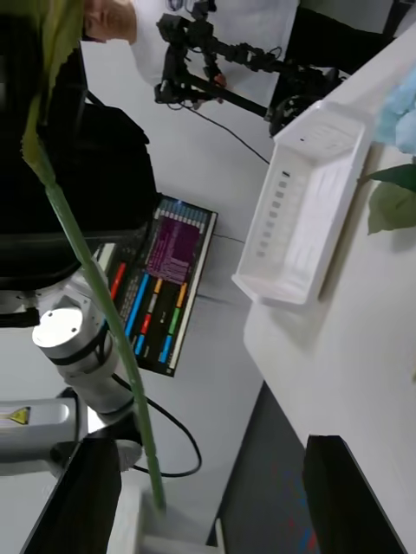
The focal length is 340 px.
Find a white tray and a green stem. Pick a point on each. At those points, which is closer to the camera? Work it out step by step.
White tray: pixel (308, 189), depth ~ 80.0 cm
Green stem: pixel (55, 195), depth ~ 13.8 cm
Depths: 13.8 < 80.0
Closer: green stem
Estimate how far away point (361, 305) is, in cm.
49.9
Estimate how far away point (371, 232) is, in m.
0.52
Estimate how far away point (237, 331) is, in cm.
243.9
